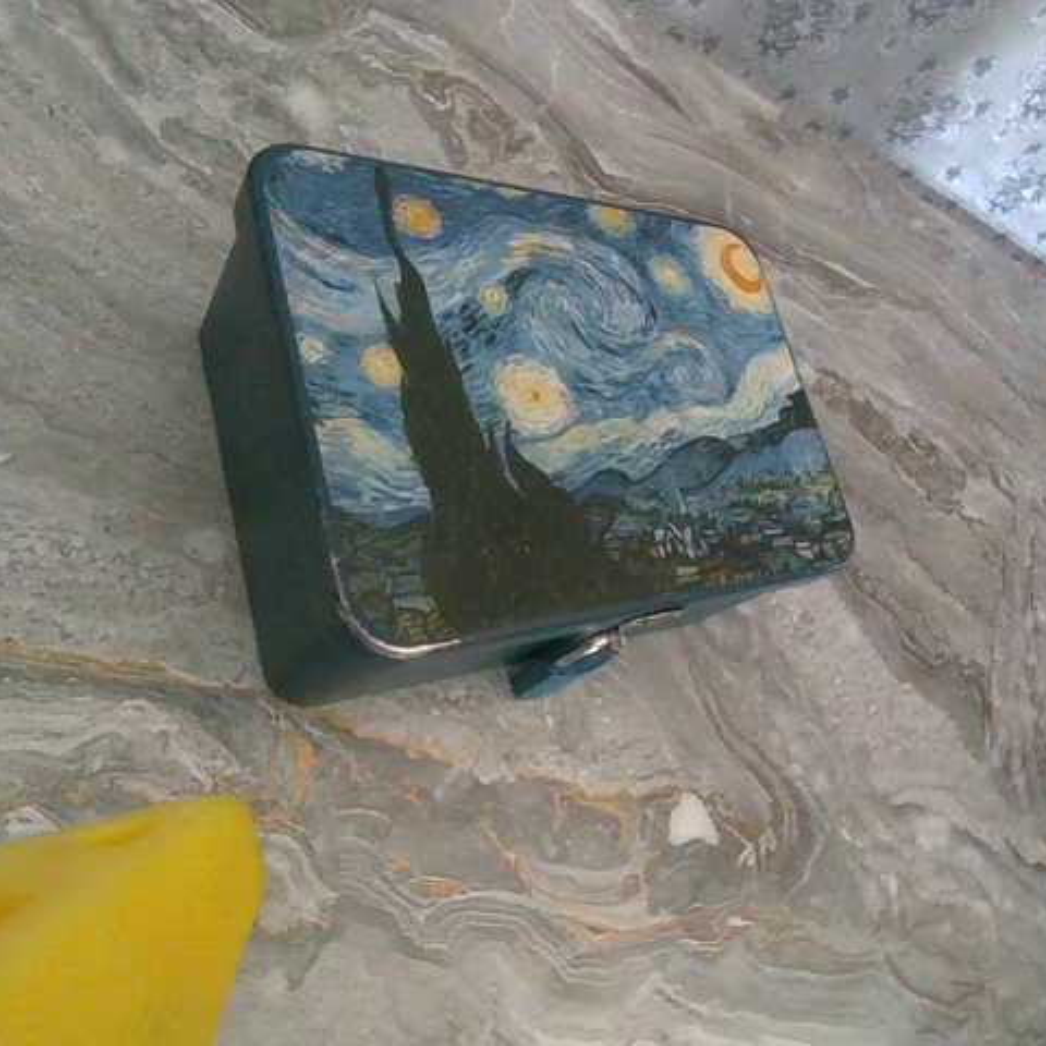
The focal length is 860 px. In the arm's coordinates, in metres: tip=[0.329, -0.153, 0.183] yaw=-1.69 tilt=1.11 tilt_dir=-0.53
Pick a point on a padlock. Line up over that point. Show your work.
Padlock: pixel (585, 652)
Spot straight below the gripper: (236, 918)
Error right in the picture ≈ 0.070 m
Error up in the picture ≈ 0.074 m
Picture right, in the arm's axes = (cos(yaw), sin(yaw)) = (cos(-1.69), sin(-1.69)) = (-0.119, -0.993)
Picture up, in the arm's axes = (-sin(yaw), cos(yaw)) = (0.993, -0.119)
Move = error right · picture right + error up · picture up = 0.070 · (-0.119, -0.993) + 0.074 · (0.993, -0.119) = (0.065, -0.078) m
New position = tip + move = (0.329, -0.153) + (0.065, -0.078) = (0.394, -0.231) m
Length of the move = √(0.065² + (-0.078)²) = 0.102 m
Lined up before the move (within 0.02 m)? 0.102 ≥ 0.02, so no
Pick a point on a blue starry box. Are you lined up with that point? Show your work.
Blue starry box: pixel (545, 393)
Spot straight below the gripper: (236, 918)
Error right in the picture ≈ 0.027 m
Error up in the picture ≈ 0.124 m
Picture right, in the arm's axes = (cos(yaw), sin(yaw)) = (cos(-1.69), sin(-1.69)) = (-0.119, -0.993)
Picture up, in the arm's axes = (-sin(yaw), cos(yaw)) = (0.993, -0.119)
Move = error right · picture right + error up · picture up = 0.027 · (-0.119, -0.993) + 0.124 · (0.993, -0.119) = (0.120, -0.042) m
New position = tip + move = (0.329, -0.153) + (0.120, -0.042) = (0.449, -0.195) m
Length of the move = √(0.120² + (-0.042)²) = 0.127 m
Lined up (within 0.02 m)? 0.127 ≥ 0.02, so no
